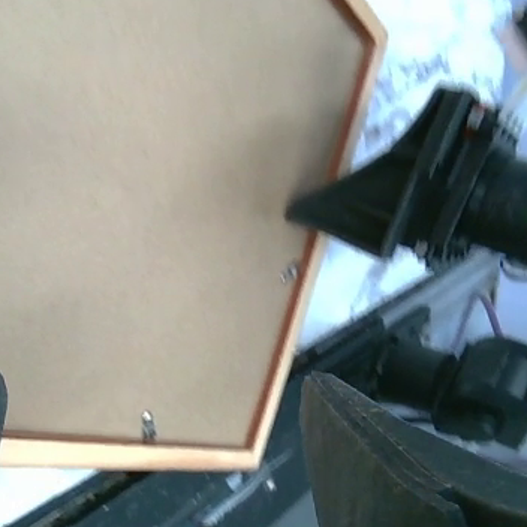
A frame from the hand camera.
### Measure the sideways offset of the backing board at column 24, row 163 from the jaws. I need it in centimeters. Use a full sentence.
Compared with the fingertips, the backing board at column 24, row 163 sits off to the side by 6.4 cm to the left.

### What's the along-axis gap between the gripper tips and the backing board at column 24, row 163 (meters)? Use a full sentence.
Along the tool axis, the backing board at column 24, row 163 sits beyond the tool tip by 0.141 m.

